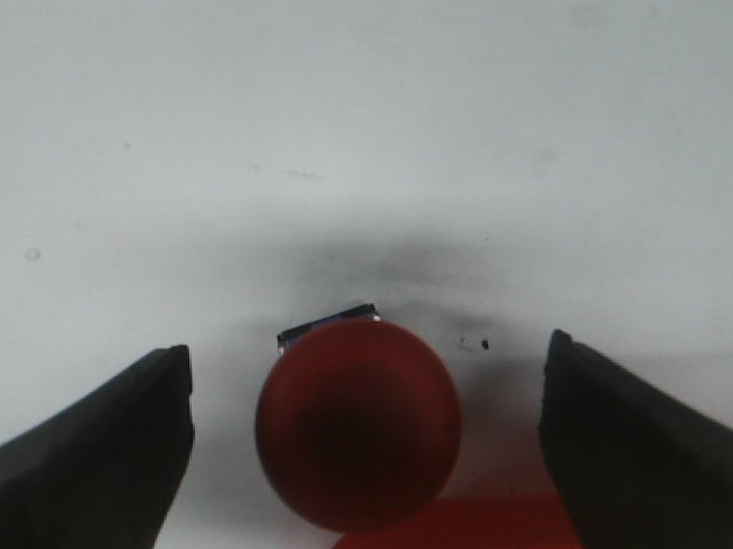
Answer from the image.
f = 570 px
What distance separates the spot at pixel (677,141) from the spot at pixel (27,200) in centimetres? Format: JSON
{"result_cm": 21.6}
Range to the spot at pixel (120,38) in centimetres? Format: JSON
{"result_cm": 18.2}
Please estimate how far the spot at pixel (462,366) lies from the spot at pixel (363,29). Report lengths in centimetres. Format: JSON
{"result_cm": 11.7}
What's the camera depth reading for the spot at pixel (253,40) in centimetres? Format: JSON
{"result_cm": 18.6}
distance from camera to the spot at pixel (363,29) in centimetres? Format: JSON
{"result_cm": 19.0}
Would you say the spot at pixel (27,200) sits under 10 centimeters away from the camera? Format: JSON
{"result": false}
camera to the spot at pixel (677,141) distance pls
Report lengths in centimetres. Format: JSON
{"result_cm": 19.9}
Is the separation between the spot at pixel (462,366) and the camera under 45 centimeters? Format: JSON
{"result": true}
